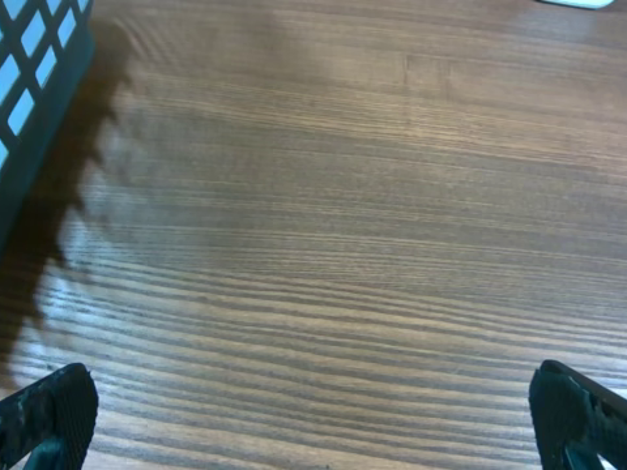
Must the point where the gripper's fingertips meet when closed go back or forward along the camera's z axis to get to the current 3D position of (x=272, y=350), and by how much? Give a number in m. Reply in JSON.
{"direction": "forward", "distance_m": 0.142}

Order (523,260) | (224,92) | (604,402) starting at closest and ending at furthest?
(604,402)
(523,260)
(224,92)

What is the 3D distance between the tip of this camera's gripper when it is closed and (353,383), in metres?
0.147

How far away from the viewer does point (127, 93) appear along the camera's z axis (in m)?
0.316

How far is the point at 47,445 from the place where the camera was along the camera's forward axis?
0.081m

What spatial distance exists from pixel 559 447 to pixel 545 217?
0.252 m

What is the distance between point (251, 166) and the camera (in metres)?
0.295

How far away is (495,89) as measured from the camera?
35.7 cm

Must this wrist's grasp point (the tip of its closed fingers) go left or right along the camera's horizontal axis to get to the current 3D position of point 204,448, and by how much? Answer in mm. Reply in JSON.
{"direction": "left", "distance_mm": 54}

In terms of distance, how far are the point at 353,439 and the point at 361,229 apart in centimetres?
12.6

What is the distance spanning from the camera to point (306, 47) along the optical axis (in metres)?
0.359

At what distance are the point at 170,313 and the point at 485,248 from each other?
0.203 m

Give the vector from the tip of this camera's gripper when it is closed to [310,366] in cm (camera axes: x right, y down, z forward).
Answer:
(-0.2, 3.9, 14.0)

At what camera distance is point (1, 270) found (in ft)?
0.800

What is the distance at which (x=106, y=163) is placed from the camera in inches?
11.22

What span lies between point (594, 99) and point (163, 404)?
1.341ft

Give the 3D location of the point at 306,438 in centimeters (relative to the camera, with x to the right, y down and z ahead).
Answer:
(-0.4, 10.5, 21.8)

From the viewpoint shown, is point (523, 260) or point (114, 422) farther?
point (523, 260)

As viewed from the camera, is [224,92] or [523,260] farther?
[224,92]

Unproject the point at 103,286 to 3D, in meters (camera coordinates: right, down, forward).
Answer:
(-0.121, 0.030, 0.245)

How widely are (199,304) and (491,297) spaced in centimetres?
17.9

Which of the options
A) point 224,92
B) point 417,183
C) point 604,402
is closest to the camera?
point 604,402

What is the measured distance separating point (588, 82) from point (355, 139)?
231 mm

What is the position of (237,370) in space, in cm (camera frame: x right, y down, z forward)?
(-4.2, 7.3, 23.0)

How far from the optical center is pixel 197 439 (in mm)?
213

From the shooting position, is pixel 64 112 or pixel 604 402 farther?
pixel 64 112

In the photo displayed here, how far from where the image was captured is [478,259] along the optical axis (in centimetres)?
27.7
